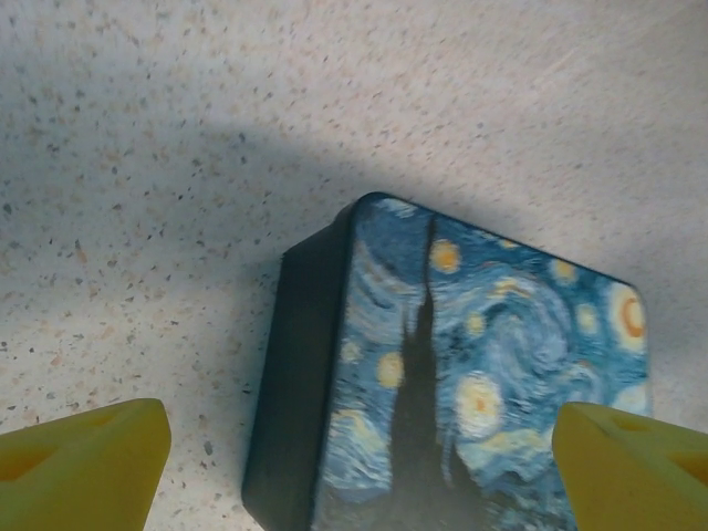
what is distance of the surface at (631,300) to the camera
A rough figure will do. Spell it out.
Twenty-one centimetres.
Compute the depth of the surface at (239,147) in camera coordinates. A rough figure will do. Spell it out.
Twenty-one centimetres.
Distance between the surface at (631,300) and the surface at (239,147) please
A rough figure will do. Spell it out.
Twenty-one centimetres.
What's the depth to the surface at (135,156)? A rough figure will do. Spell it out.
Eighteen centimetres.
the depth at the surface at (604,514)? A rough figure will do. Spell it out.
Eight centimetres.
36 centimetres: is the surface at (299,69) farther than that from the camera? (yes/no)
No.
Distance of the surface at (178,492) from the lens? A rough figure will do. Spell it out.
Seventeen centimetres.
